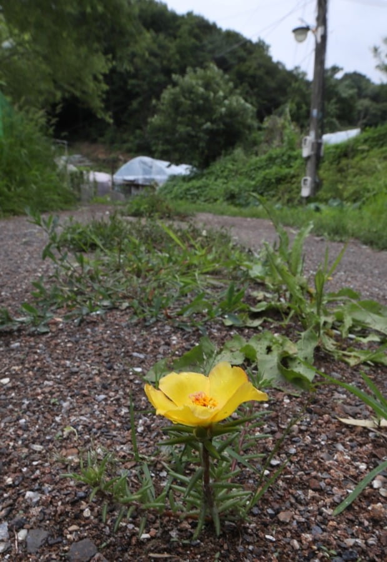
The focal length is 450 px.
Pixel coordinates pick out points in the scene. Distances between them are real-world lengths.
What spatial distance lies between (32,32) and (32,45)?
1342 mm

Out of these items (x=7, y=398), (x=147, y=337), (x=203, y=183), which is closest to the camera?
(x=7, y=398)

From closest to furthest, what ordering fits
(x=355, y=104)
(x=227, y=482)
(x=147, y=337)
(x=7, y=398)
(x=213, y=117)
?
(x=227, y=482), (x=7, y=398), (x=147, y=337), (x=213, y=117), (x=355, y=104)

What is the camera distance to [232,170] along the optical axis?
1070 cm

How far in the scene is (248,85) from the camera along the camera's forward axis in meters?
25.7

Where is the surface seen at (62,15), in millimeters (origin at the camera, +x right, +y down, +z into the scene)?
(-1245, -2522, 4242)

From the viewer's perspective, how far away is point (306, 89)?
25.9 meters

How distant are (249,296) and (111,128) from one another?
28.0m

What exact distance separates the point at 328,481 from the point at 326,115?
2576cm

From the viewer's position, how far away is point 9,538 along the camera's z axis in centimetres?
60

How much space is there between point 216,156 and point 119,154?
1417cm

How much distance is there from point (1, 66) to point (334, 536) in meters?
6.79

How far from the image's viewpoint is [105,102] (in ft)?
92.0

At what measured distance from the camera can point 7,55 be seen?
5.96 meters

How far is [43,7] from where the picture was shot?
399 cm

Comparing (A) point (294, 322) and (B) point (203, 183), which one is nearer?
(A) point (294, 322)

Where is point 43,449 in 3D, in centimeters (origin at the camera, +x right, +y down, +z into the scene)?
(-26, 30, 79)

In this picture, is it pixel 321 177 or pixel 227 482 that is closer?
pixel 227 482

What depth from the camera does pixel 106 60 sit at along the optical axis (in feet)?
24.5

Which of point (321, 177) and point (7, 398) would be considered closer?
point (7, 398)

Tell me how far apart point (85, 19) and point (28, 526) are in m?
4.97

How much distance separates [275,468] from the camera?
29.5 inches

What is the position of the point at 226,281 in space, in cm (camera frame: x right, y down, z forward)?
(13, 0, 168)
